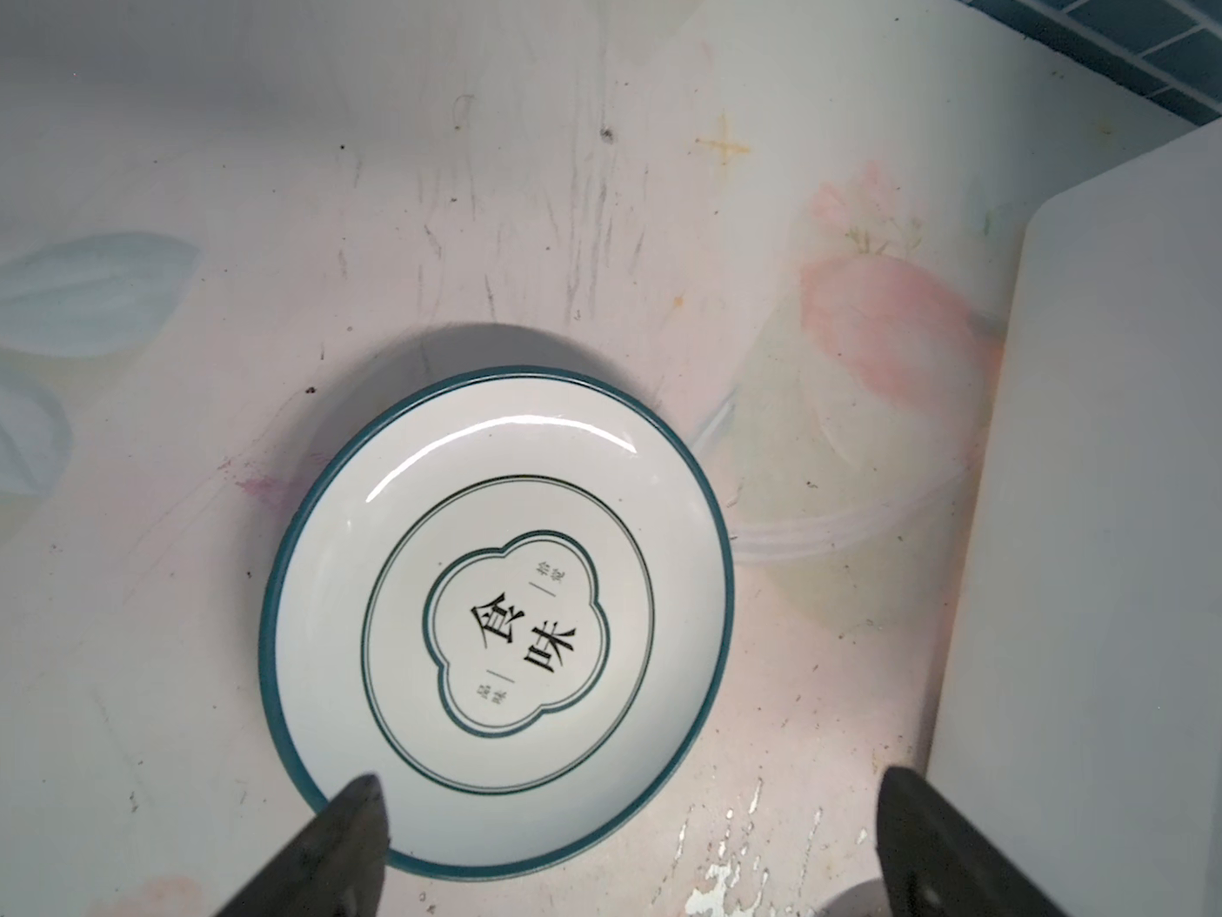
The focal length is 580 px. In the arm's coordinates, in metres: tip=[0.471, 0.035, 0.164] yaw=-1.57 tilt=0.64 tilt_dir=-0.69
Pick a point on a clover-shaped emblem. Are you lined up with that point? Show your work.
Clover-shaped emblem: at (504, 620)
Spot straight below the gripper: (457, 606)
Gap right in the image ≈ 0.018 m
Gap up in the image ≈ -0.007 m
Image right, in the arm's axes = (cos(yaw), sin(yaw)) = (cos(-1.57), sin(-1.57)) = (0.001, -1.000)
Image up, in the arm's axes = (-sin(yaw), cos(yaw)) = (1.000, 0.001)
Move = gap right × image right + gap up × image up = 0.018 × (0.001, -1.000) + (-0.007) × (1.000, 0.001) = (-0.007, -0.018) m
Goal = tip + move = (0.471, 0.035) + (-0.007, -0.018) = (0.464, 0.017) m
Length of the move = √((-0.007)² + (-0.018)²) = 0.019 m
Lined up (within 0.02 m)? 0.019 < 0.02, so yes
